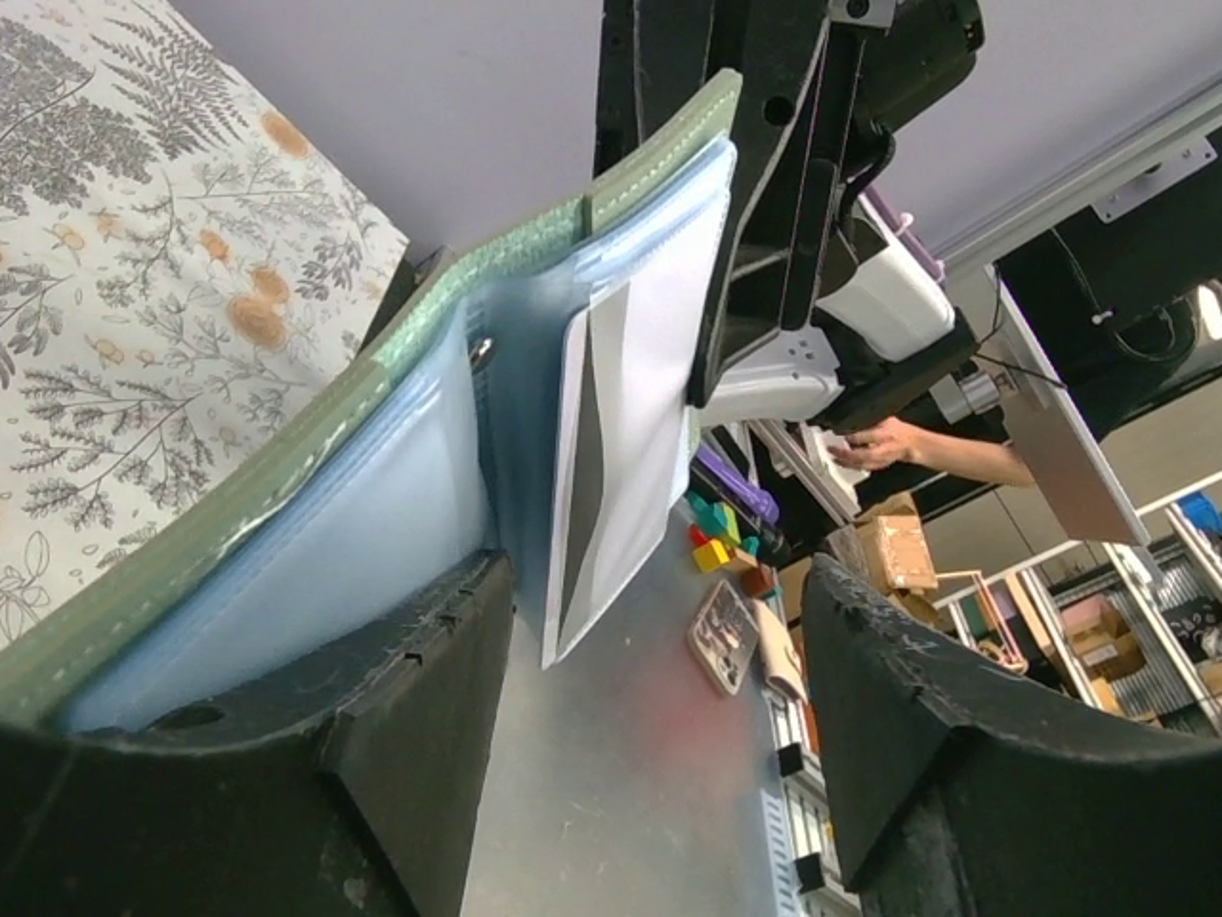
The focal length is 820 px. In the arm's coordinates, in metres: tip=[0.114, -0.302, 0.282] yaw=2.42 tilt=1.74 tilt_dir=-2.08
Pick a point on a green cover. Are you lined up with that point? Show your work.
Green cover: pixel (42, 667)
Spot straight below the gripper: (552, 629)
Offset right in the image ≈ -0.067 m
Offset up in the image ≈ -0.060 m
Image right, in the arm's axes = (cos(yaw), sin(yaw)) = (cos(2.42), sin(2.42)) = (-0.751, 0.661)
Image up, in the arm's axes = (-sin(yaw), cos(yaw)) = (-0.661, -0.751)
Move = offset right × image right + offset up × image up = -0.067 × (-0.751, 0.661) + (-0.060) × (-0.661, -0.751) = (0.090, 0.001) m
Target = tip + move = (0.114, -0.302) + (0.090, 0.001) = (0.204, -0.301) m
Length of the move = √(0.090² + 0.001²) = 0.090 m
Lined up (within 0.02 m)? 0.090 ≥ 0.02, so no
